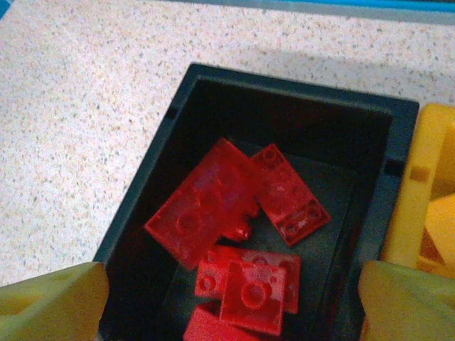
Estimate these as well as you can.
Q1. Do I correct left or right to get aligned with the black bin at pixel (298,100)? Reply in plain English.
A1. Aligning the TCP with the black bin at pixel (298,100) requires a shift to the right.

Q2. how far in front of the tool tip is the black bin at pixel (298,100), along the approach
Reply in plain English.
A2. Moving straight along its axis, the tool tip reaches the level of the black bin at pixel (298,100) after 75 millimeters.

